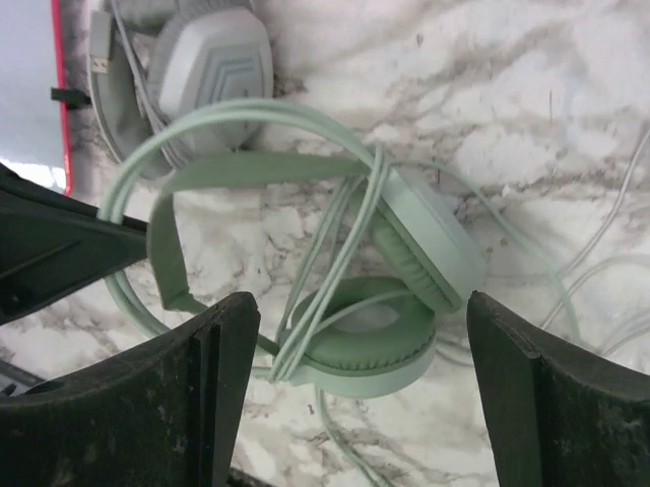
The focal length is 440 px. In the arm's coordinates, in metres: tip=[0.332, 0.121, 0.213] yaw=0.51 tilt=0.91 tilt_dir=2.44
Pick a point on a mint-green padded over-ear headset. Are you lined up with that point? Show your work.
Mint-green padded over-ear headset: pixel (210, 58)
Going straight down, the gripper lands at: (445, 272)
Error right in the picture ≈ -0.167 m
Error up in the picture ≈ 0.145 m
Picture right, in the arm's axes = (cos(yaw), sin(yaw)) = (cos(0.51), sin(0.51)) = (0.873, 0.488)
Picture up, in the arm's axes = (-sin(yaw), cos(yaw)) = (-0.488, 0.873)
Move = error right × picture right + error up × picture up = -0.167 × (0.873, 0.488) + 0.145 × (-0.488, 0.873) = (-0.217, 0.045) m
New position = tip + move = (0.332, 0.121) + (-0.217, 0.045) = (0.115, 0.166) m
Distance to move = √((-0.217)² + 0.045²) = 0.222 m
Lined up (within 0.02 m)? 0.222 ≥ 0.02, so no
